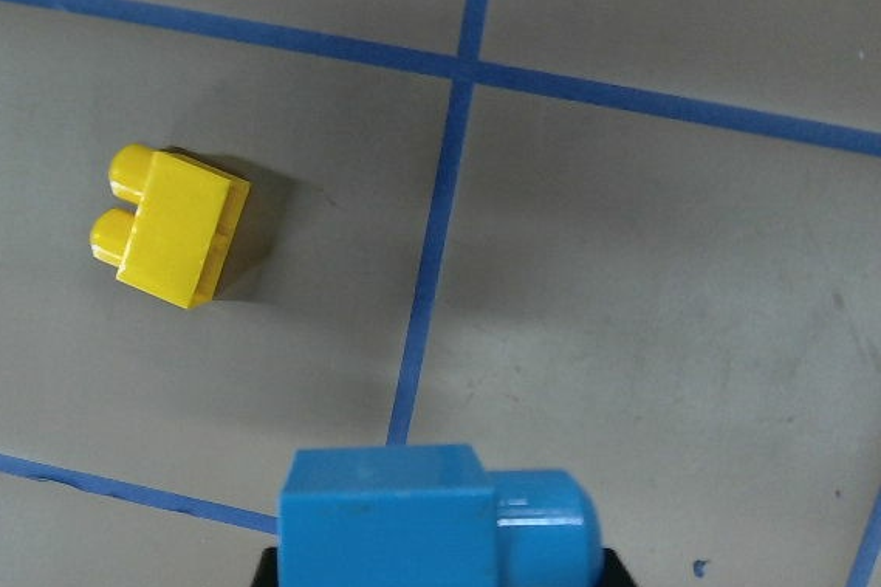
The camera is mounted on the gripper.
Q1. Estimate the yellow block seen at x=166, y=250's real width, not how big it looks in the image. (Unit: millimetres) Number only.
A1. 55

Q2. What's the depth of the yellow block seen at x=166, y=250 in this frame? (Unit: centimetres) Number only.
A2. 32.4

